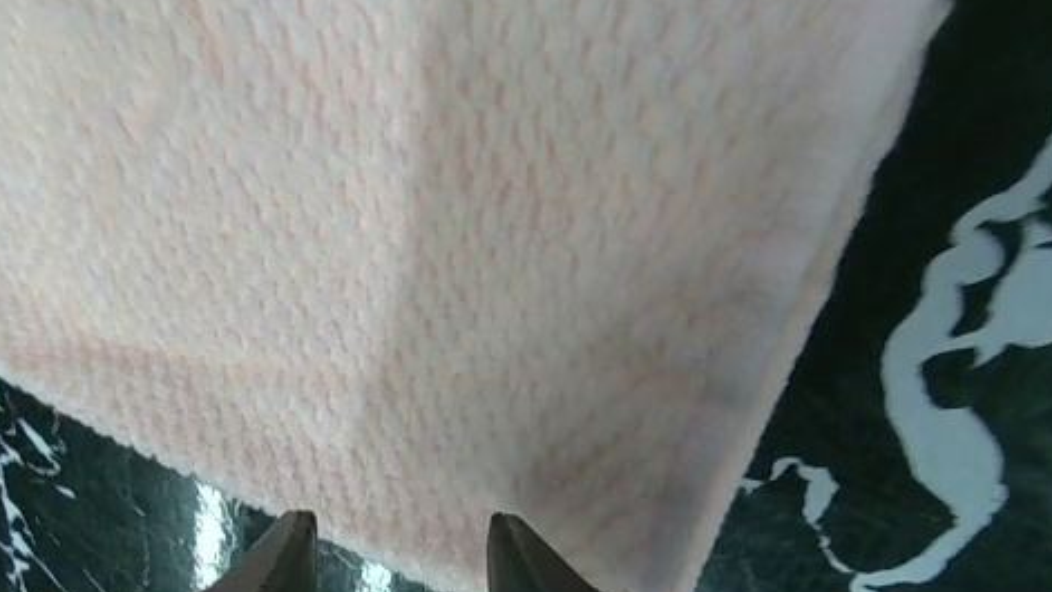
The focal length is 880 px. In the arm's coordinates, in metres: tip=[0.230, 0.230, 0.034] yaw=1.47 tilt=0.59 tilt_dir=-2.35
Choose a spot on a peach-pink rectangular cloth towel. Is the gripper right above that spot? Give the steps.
Peach-pink rectangular cloth towel: pixel (418, 202)
Spot straight below the gripper: (448, 476)
Offset right in the picture ~ -0.004 m
Offset up in the picture ~ 0.053 m
Picture right, in the arm's axes = (cos(yaw), sin(yaw)) = (cos(1.47), sin(1.47)) = (0.101, 0.995)
Picture up, in the arm's axes = (-sin(yaw), cos(yaw)) = (-0.995, 0.101)
Move = offset right * picture right + offset up * picture up = -0.004 * (0.101, 0.995) + 0.053 * (-0.995, 0.101) = (-0.053, 0.001) m
New position = tip + move = (0.230, 0.230) + (-0.053, 0.001) = (0.177, 0.231) m
Distance to move = sqrt((-0.053)**2 + 0.001**2) = 0.053 m
Lined up (within 0.02 m)? 0.053 >= 0.02, so no
